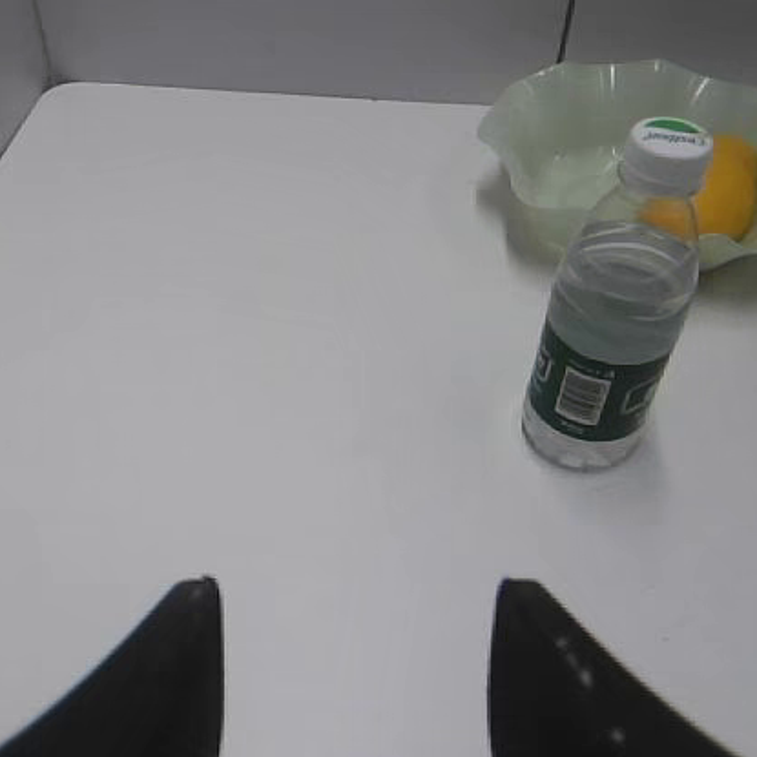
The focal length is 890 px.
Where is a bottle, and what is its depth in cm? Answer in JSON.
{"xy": [622, 287], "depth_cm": 37.5}
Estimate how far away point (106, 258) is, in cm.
56.4
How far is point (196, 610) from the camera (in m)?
0.105
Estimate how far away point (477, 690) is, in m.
0.372
